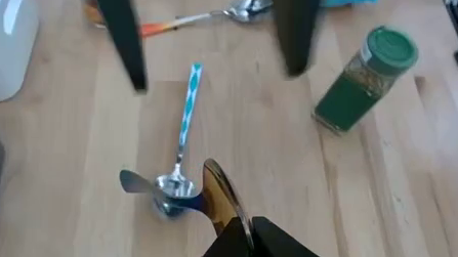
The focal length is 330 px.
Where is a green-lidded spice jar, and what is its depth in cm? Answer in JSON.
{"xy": [386, 57], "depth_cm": 26.4}
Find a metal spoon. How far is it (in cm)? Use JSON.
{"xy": [247, 8], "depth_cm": 38.9}
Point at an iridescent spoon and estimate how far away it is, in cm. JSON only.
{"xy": [217, 203], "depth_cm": 12.4}
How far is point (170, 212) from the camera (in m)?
0.288
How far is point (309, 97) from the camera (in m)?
0.370
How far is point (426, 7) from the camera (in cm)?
46.7
